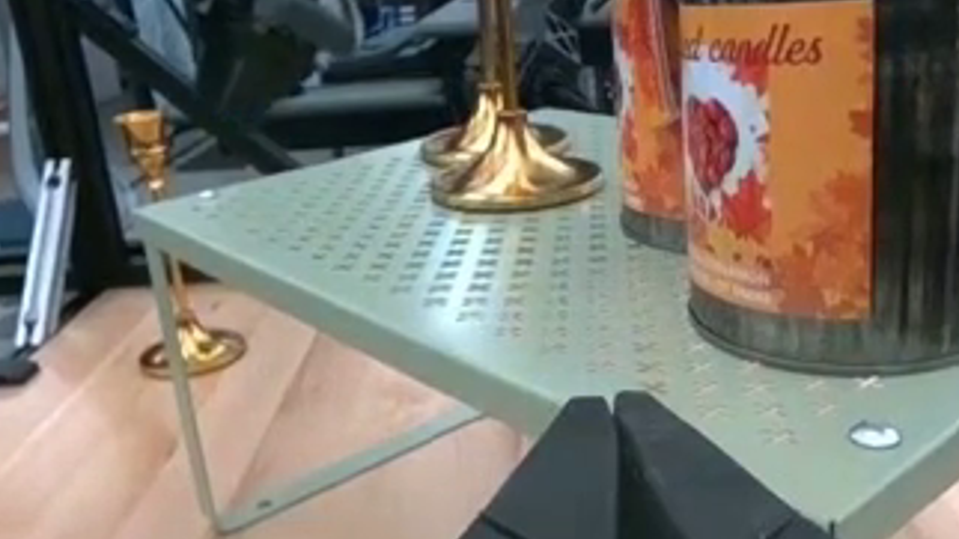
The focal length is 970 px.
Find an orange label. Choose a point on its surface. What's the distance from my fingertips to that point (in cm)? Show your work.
Where the fingertips would meet: at (620, 435), depth ≈ 10.9 cm
Orange label: at (781, 61), depth ≈ 17.0 cm
Forward = object depth - fingertip depth = 17.0 - 10.9 = 6.1 cm
Right of the fingertips ≈ 3.4 cm
Down from the fingertips ≈ -5.5 cm
Straight-line distance = √(forward² + right² + down²) = √(6.1² + 3.4² + (-5.5)²) = 8.9 cm
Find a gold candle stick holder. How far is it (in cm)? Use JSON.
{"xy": [212, 343], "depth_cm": 63.3}
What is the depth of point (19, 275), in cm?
77.5
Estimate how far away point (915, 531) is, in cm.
40.3
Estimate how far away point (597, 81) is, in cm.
72.8
